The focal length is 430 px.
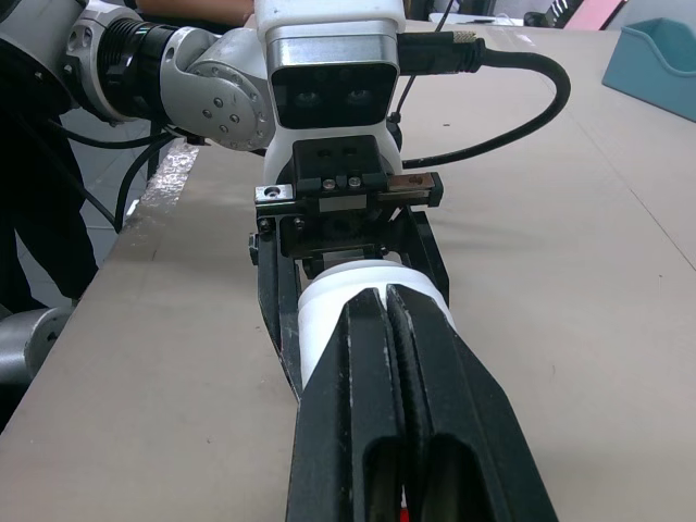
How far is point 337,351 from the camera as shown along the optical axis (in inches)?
2.82

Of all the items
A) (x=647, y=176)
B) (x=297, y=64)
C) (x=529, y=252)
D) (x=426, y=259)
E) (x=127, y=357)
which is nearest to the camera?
(x=297, y=64)

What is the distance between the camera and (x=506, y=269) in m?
0.269

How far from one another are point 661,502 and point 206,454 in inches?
7.43

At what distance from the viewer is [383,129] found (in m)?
0.169

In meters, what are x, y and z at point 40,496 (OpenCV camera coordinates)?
(-0.121, 0.092, 0.164)

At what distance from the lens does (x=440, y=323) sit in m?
0.075

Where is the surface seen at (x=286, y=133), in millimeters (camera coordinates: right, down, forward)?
(-25, -51, 169)

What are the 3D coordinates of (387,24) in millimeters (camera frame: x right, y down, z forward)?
(11, -72, 128)

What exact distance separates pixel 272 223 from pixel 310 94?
52mm

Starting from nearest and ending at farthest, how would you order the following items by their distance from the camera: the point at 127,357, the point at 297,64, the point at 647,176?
1. the point at 297,64
2. the point at 127,357
3. the point at 647,176

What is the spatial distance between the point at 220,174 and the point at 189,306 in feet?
0.436

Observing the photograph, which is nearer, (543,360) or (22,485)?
(22,485)

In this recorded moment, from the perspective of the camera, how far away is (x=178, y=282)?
0.249m

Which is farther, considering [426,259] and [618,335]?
[618,335]

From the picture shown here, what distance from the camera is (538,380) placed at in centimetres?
21.1

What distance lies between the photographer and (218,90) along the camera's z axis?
0.229 metres

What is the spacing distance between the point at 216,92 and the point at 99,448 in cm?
18.1

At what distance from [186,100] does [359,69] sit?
0.147 m

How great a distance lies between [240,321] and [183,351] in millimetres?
33

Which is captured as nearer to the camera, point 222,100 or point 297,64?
point 297,64

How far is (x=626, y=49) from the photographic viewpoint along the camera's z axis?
0.472 m

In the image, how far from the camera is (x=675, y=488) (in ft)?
0.579
